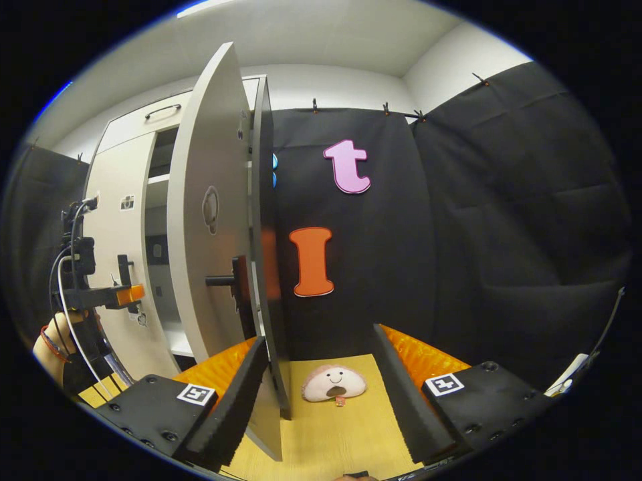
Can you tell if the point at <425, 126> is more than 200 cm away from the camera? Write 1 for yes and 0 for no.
0
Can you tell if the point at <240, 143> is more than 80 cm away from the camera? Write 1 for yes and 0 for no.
0
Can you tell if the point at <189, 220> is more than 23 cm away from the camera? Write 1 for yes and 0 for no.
0
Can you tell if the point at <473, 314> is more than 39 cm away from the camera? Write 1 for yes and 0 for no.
1
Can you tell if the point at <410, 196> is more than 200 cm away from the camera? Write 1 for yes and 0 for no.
0
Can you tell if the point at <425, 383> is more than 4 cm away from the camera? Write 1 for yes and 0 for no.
1
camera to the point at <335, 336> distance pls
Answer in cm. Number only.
87.2
